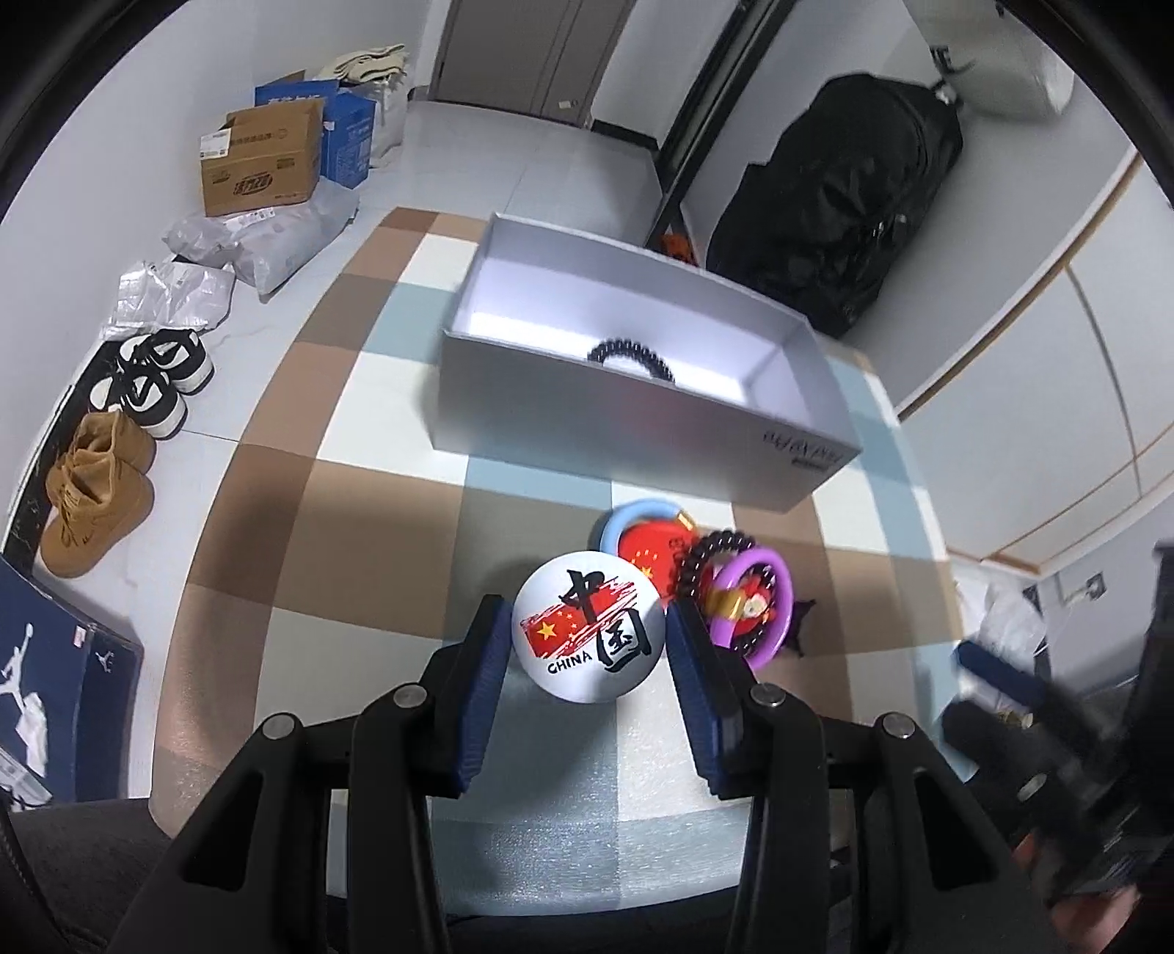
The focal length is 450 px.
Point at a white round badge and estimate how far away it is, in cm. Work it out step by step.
Pixel: (588, 617)
Endpoints: (588, 551), (588, 702)
Size in pixels = 702 - 551 = 151 px
Physical size: about 4.1 cm
Distance = focal length * physical size / size in pixels = 450 * 4.1 / 151 = 12.2 cm
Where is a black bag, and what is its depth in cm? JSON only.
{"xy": [813, 230], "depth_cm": 39.9}
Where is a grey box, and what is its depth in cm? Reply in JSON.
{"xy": [752, 425], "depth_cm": 16.3}
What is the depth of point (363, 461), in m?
0.16
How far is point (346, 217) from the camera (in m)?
0.80
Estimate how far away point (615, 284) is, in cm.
21.0
